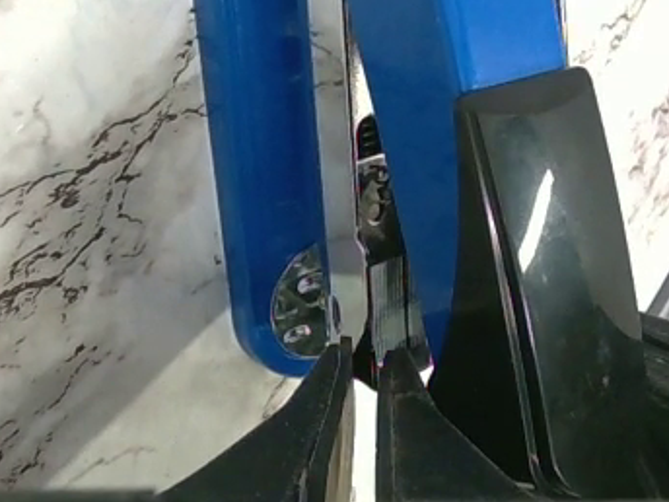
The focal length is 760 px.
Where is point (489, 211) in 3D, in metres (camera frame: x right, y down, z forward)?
(0.020, -0.005, 0.098)

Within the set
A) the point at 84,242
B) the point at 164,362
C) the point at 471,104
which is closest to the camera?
the point at 471,104

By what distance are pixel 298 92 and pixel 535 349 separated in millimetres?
70

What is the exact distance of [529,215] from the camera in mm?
100

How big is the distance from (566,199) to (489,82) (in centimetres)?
1.9

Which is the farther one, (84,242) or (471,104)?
(84,242)

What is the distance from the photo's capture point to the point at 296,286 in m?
0.16

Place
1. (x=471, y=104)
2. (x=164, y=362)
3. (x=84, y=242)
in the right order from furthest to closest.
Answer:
(x=164, y=362) → (x=84, y=242) → (x=471, y=104)

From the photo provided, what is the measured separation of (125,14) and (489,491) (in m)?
0.10

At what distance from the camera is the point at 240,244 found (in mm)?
151

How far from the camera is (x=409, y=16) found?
0.331ft

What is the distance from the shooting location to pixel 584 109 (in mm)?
105

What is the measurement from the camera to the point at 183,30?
0.14 meters

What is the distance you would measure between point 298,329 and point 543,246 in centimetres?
7.0

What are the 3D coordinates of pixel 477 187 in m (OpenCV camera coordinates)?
(0.019, -0.008, 0.098)

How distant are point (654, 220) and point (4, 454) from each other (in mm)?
377

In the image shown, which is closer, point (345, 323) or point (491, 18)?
point (491, 18)

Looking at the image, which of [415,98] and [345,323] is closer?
[415,98]

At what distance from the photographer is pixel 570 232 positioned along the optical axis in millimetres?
103

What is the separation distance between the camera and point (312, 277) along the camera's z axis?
0.16 m

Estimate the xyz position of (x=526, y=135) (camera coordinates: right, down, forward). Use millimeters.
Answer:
(25, -15, 99)

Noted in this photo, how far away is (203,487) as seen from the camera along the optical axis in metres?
0.08

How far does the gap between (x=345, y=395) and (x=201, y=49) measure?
2.66 inches
